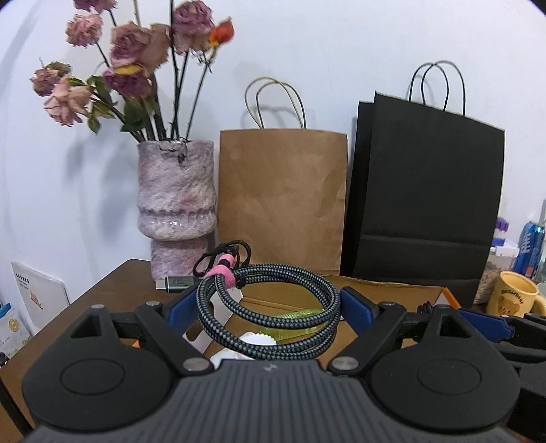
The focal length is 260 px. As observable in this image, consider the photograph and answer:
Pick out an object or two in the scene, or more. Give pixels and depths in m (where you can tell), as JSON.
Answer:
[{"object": "black paper bag", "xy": [426, 194], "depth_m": 0.313}, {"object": "open cardboard box", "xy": [392, 290], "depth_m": 0.320}, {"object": "brown paper bag", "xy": [283, 197], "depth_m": 0.384}, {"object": "pink strap", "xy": [230, 277], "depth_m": 0.157}, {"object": "coiled braided cable", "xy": [269, 313]}]

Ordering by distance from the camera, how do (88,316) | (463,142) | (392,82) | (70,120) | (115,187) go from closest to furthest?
(88,316)
(70,120)
(463,142)
(392,82)
(115,187)

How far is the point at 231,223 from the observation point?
0.417 meters

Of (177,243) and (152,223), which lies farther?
(177,243)

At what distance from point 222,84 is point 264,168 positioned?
0.184m

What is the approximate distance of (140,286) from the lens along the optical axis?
0.397m

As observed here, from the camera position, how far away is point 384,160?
1.019 ft

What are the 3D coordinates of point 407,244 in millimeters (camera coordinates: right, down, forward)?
(198, 24, 333)

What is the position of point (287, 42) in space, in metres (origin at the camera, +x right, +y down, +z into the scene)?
(0.029, -0.332, 0.365)

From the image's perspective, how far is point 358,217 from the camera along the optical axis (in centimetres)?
35.5

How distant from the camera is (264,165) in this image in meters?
0.383

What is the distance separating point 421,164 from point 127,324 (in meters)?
0.369

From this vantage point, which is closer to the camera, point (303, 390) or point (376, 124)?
point (303, 390)

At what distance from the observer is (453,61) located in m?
0.326

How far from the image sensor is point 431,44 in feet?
1.060

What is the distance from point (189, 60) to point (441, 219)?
0.517 meters

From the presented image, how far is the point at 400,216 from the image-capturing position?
0.325 m

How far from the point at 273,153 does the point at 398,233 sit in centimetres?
21.9
